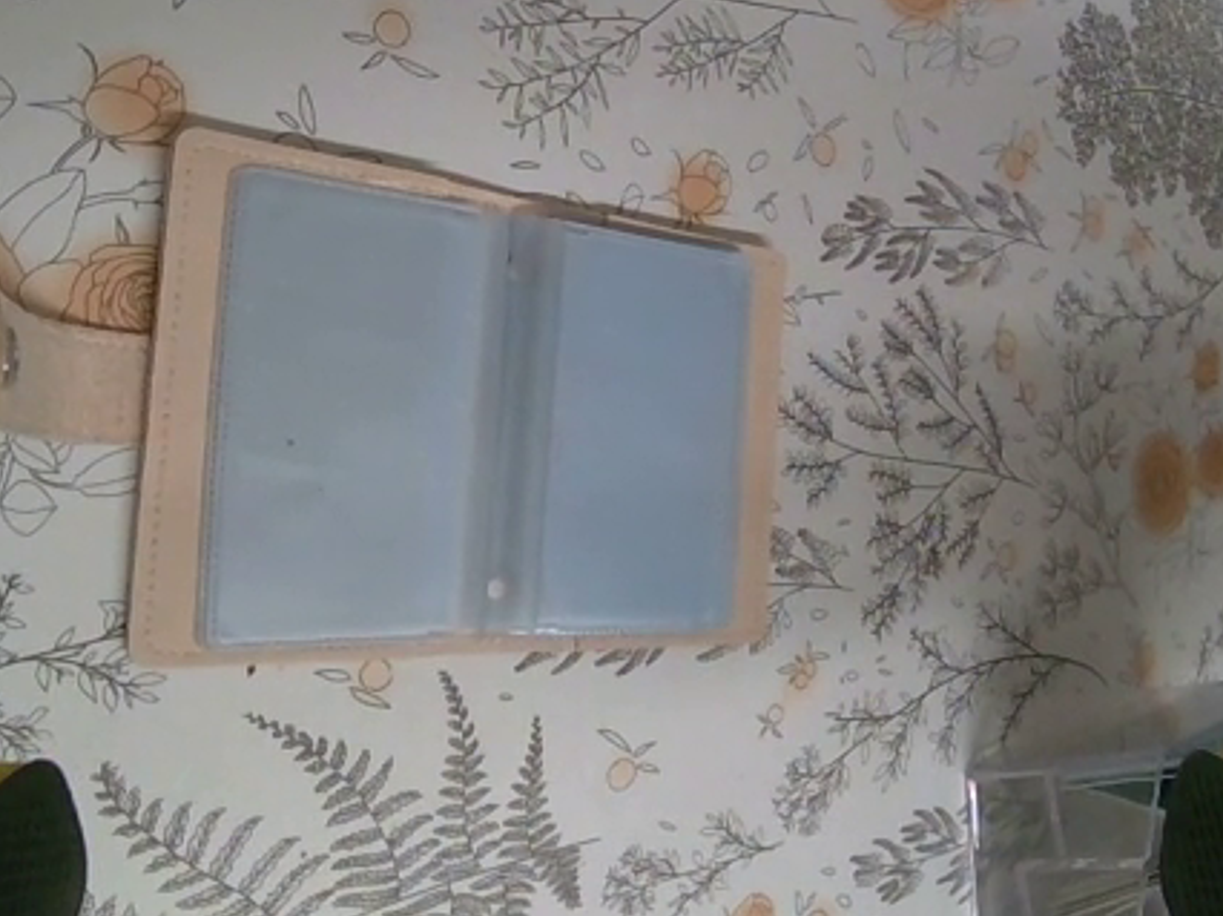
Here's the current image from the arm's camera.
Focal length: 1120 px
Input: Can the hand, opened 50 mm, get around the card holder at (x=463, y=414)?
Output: no
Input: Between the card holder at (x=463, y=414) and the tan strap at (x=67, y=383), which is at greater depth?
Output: card holder
